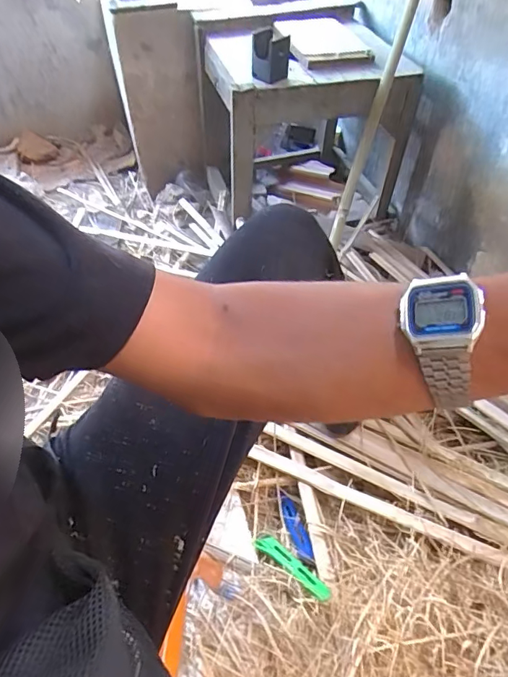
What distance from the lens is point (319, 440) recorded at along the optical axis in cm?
81.4

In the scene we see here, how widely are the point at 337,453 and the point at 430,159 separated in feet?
2.596

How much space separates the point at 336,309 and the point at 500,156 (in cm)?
91.4

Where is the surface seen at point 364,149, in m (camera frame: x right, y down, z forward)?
(0.314, -0.538, 1.329)

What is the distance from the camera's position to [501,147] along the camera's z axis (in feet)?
3.069

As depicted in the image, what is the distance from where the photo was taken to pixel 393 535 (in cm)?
73.0

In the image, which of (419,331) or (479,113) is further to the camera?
(479,113)

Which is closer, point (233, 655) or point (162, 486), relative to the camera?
point (162, 486)

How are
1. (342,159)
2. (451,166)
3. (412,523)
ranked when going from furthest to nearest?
1. (342,159)
2. (451,166)
3. (412,523)

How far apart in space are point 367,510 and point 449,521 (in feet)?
0.396

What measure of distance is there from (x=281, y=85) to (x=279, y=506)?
842 mm

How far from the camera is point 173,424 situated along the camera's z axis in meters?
0.395

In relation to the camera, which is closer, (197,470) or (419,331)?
(419,331)

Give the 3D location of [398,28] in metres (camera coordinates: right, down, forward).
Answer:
(0.336, -0.719, 1.085)

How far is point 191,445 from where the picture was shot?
39.2cm

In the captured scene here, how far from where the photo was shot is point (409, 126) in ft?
3.769

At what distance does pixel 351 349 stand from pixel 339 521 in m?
0.606

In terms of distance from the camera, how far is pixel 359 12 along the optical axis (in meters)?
1.178

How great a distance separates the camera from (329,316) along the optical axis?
235 mm

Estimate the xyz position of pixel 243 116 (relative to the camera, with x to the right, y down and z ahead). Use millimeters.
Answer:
(-26, -528, 1111)

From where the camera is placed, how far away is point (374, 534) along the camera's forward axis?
734mm

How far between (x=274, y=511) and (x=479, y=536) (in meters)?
0.312

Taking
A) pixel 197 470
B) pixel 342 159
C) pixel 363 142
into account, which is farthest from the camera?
pixel 342 159
